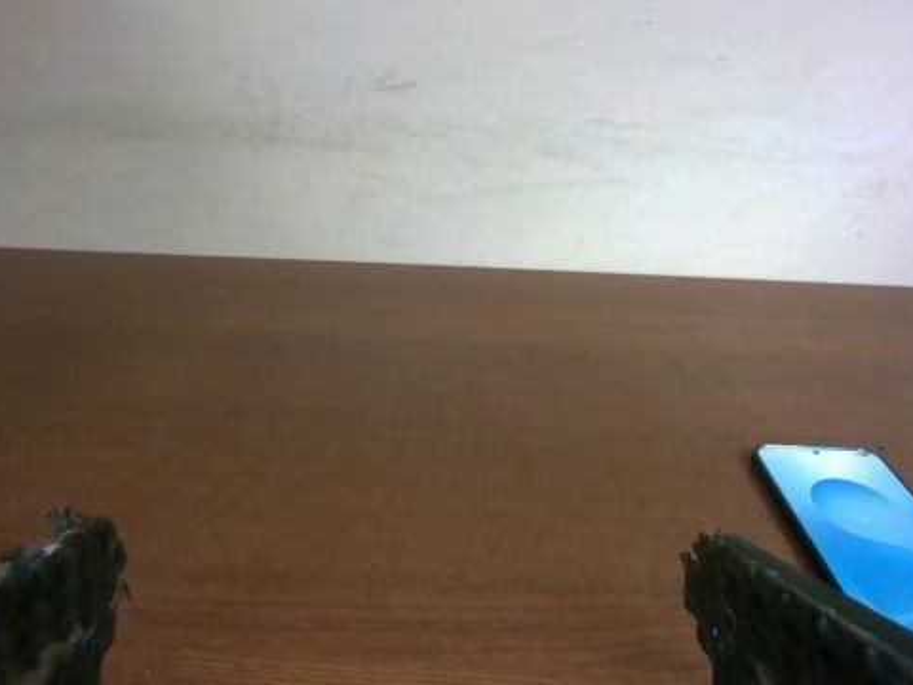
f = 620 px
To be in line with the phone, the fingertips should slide 23.6cm to the right.
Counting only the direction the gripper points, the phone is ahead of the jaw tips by 16.0cm.
